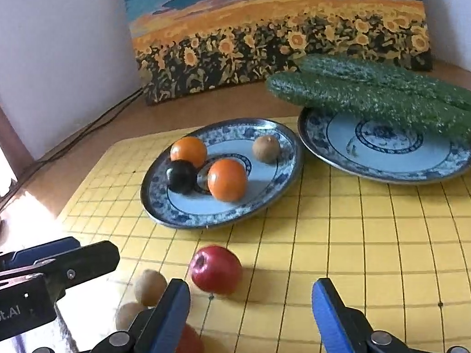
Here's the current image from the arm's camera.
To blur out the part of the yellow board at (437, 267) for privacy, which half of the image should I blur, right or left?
right

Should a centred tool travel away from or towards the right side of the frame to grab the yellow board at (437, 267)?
towards

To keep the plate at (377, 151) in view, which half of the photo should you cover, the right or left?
left

